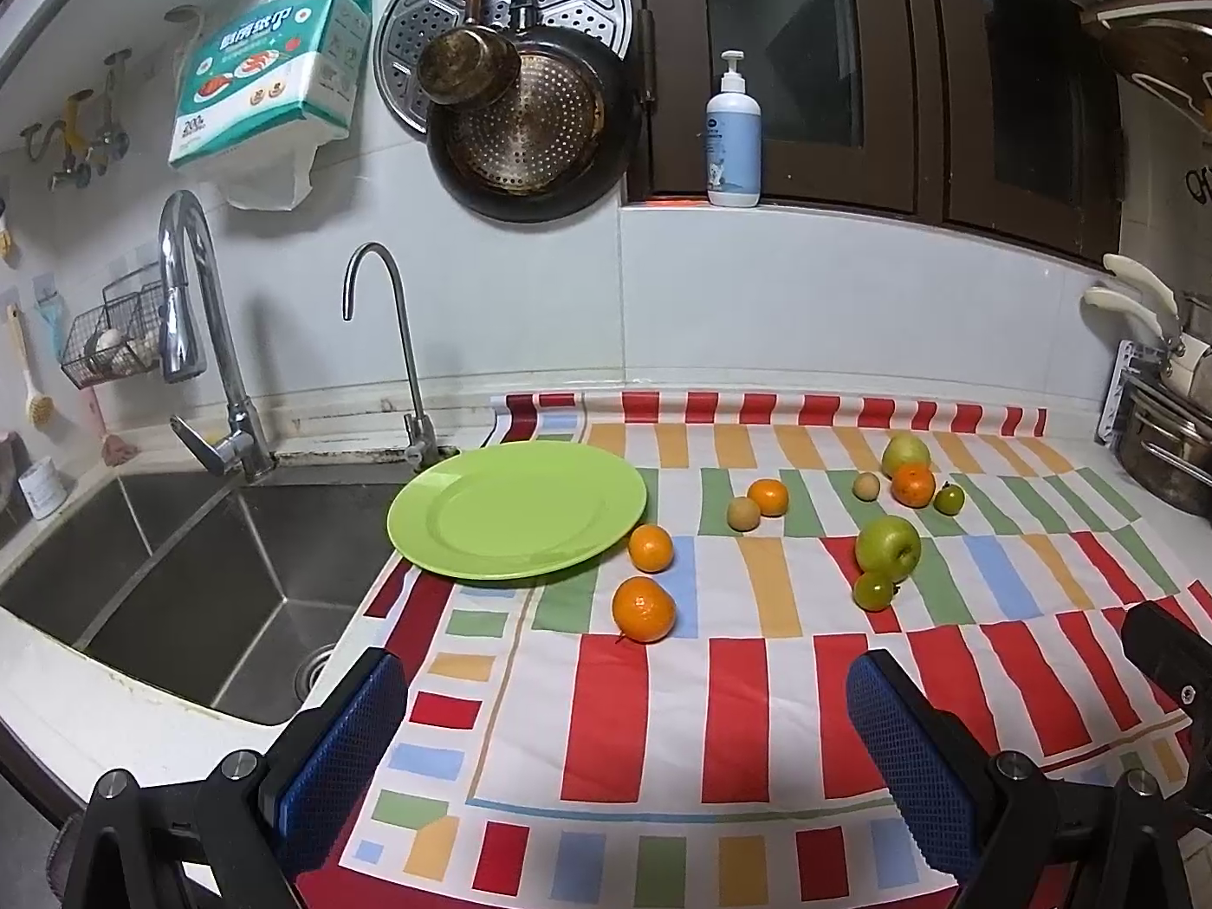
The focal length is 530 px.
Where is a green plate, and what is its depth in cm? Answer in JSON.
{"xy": [516, 511], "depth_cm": 44.8}
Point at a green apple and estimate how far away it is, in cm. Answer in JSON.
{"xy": [889, 543], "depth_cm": 33.7}
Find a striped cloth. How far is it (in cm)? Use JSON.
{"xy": [720, 693], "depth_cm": 28.6}
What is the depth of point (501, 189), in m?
0.46
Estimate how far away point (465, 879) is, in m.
0.19
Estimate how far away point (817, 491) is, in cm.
47.0
